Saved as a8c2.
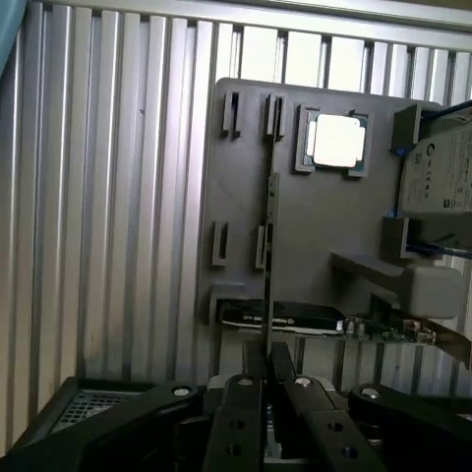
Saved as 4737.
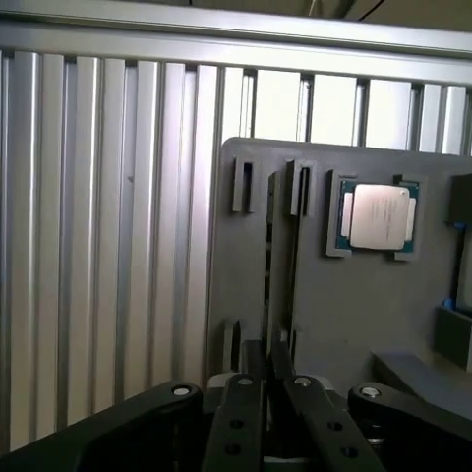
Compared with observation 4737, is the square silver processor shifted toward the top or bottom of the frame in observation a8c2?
Top.
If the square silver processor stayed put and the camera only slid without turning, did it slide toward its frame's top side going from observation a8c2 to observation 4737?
Yes.
